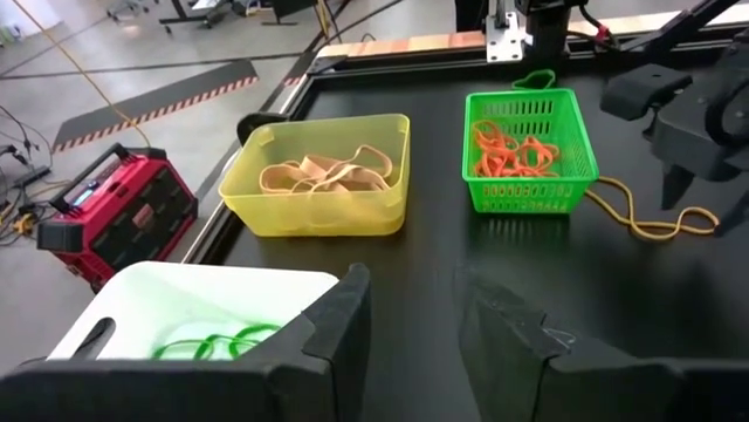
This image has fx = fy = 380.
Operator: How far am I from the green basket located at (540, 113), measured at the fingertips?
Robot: Estimated at 390 mm.
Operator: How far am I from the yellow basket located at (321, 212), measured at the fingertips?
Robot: Estimated at 268 mm.
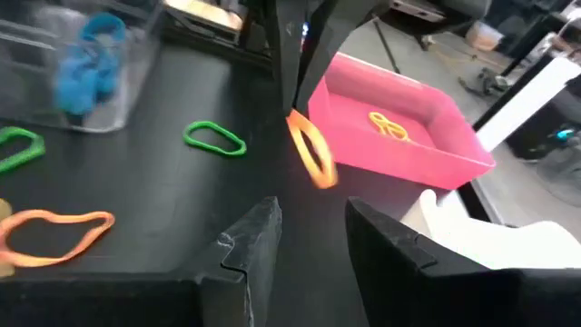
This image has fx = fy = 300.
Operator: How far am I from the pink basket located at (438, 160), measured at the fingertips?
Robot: Estimated at 334 mm.
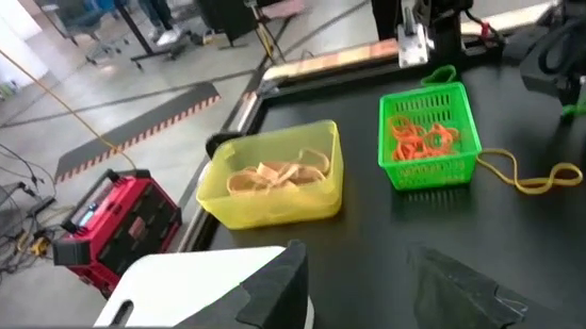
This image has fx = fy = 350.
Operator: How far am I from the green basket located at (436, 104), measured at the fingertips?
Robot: Estimated at 435 mm.
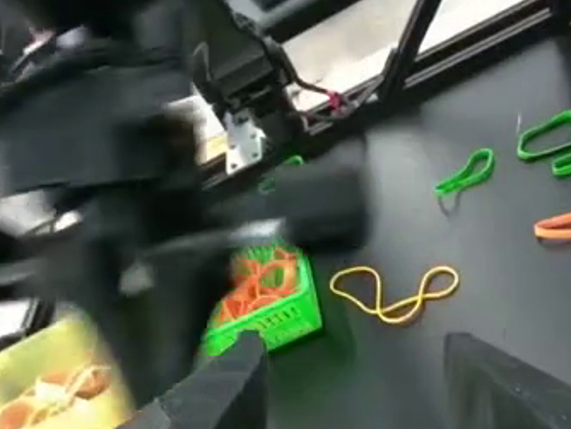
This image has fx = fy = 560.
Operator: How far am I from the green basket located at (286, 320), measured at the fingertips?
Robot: Estimated at 337 mm.
